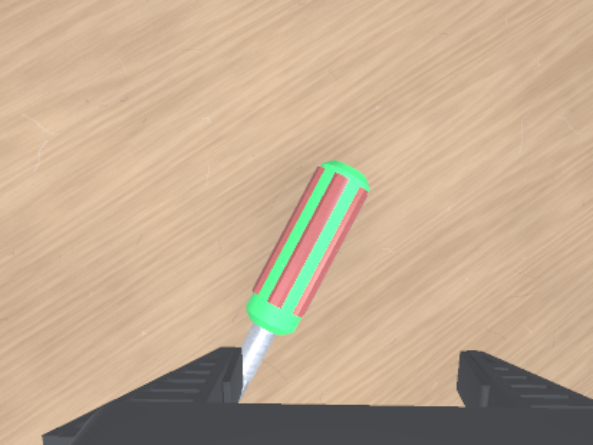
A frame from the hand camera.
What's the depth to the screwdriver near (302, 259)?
165 millimeters
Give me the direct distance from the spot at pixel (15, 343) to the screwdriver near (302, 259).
109 millimeters
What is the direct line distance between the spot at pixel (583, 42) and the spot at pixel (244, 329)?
199 millimeters
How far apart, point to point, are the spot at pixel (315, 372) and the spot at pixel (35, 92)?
150 millimeters
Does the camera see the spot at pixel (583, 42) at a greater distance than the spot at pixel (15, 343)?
yes
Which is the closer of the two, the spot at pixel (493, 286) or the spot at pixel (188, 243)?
the spot at pixel (188, 243)
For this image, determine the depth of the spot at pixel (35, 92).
164 millimeters
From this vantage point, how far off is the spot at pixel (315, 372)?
194 millimeters
